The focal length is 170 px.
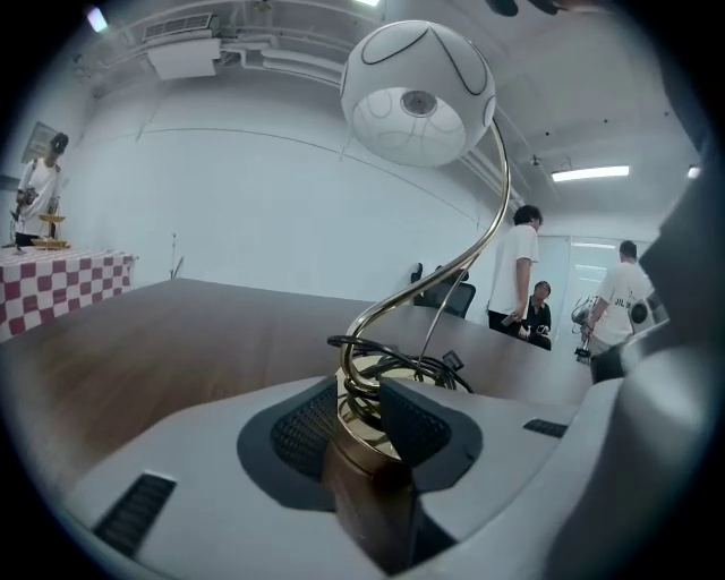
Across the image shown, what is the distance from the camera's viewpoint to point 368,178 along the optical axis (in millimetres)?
1712

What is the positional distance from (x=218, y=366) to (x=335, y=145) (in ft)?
6.992

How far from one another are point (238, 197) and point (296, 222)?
0.615m

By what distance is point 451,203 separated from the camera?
86.78 inches

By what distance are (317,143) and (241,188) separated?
903 millimetres

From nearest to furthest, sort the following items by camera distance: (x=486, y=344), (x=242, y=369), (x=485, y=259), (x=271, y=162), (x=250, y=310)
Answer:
(x=242, y=369), (x=250, y=310), (x=486, y=344), (x=271, y=162), (x=485, y=259)

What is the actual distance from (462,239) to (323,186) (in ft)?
7.037

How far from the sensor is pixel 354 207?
5.600 feet

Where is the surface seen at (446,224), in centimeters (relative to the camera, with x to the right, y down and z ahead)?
(123.3, -91.3, 221.3)

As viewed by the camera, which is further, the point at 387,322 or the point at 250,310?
the point at 387,322

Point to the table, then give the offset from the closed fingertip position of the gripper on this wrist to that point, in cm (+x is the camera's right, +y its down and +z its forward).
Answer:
[499, 354], offset (34.9, 11.7, 24.5)

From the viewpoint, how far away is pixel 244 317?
0.302 metres

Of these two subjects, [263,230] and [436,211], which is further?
[436,211]

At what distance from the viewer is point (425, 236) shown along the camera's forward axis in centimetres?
209.6

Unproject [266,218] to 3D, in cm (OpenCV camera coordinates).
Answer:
(-88.2, -66.2, 142.1)

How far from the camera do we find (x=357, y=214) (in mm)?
1732

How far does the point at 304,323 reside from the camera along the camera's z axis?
1.150ft

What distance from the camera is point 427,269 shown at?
2184 mm
